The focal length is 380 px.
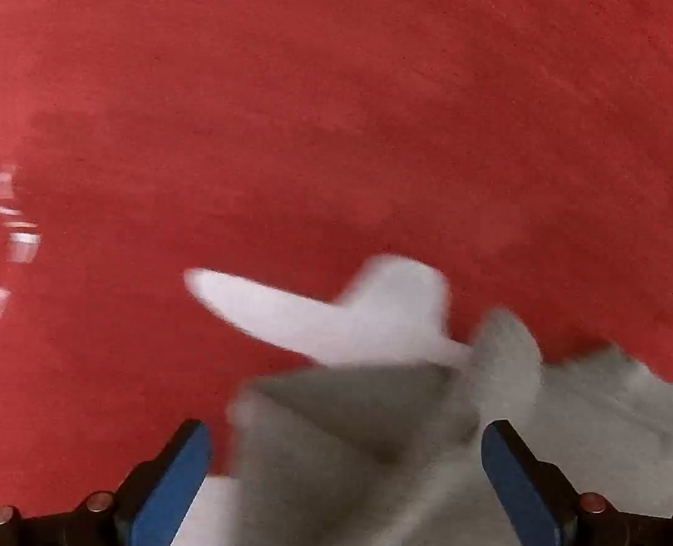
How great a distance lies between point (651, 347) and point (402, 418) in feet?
0.443

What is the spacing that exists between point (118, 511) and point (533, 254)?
7.02 inches

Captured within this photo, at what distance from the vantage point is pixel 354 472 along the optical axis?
125 millimetres

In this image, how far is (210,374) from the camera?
15.3cm

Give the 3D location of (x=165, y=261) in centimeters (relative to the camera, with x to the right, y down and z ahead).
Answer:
(-8.2, -0.7, 17.0)

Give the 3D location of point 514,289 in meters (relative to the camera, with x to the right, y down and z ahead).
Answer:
(0.076, 0.006, 0.151)

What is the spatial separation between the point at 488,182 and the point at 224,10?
0.209m

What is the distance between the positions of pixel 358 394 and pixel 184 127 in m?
0.155

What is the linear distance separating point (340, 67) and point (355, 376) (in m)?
0.162

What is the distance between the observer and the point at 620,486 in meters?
0.119

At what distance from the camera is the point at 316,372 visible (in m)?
0.149

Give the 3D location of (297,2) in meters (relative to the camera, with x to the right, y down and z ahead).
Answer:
(-0.027, -0.189, 0.214)

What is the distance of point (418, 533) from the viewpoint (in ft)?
0.369

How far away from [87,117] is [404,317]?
21.2 cm

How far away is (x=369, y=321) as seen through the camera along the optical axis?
0.531 ft

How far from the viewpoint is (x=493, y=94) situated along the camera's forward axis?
0.189 metres

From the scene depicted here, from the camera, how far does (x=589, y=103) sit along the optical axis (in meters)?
0.195

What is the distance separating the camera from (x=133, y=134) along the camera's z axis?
175 mm
